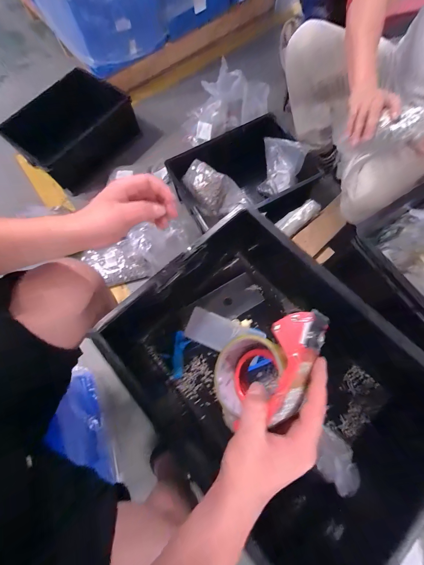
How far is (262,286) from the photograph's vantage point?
52.9 cm

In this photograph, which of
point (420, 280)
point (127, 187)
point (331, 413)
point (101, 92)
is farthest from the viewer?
point (101, 92)

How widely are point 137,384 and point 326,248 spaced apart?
27.25 inches

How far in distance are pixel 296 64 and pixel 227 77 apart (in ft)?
0.883

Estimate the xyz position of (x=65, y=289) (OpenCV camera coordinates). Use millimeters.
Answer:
(-234, 11, 370)

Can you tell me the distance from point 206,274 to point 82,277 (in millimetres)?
263

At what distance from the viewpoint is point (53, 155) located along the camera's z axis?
1.074 meters

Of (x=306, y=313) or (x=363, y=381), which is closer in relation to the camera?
(x=306, y=313)

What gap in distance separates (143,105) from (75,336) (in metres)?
1.342

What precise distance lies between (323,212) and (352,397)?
0.575 meters

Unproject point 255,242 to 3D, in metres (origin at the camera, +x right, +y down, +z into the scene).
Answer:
(0.106, -0.098, 0.568)

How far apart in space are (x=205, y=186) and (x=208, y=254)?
0.397 metres

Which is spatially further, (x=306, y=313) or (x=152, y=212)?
(x=152, y=212)

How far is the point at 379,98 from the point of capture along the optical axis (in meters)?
0.446

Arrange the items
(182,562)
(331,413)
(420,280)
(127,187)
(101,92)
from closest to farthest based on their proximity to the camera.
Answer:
1. (182,562)
2. (127,187)
3. (331,413)
4. (420,280)
5. (101,92)

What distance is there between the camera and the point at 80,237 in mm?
317

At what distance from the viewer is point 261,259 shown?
55.2cm

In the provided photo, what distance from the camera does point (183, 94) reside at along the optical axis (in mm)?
1210

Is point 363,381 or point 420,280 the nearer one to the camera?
point 363,381

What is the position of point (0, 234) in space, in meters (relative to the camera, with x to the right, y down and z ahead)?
(-0.279, -0.064, 0.305)

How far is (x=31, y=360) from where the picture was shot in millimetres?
432

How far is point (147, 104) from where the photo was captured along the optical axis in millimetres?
1241

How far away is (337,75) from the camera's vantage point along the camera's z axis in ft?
2.389
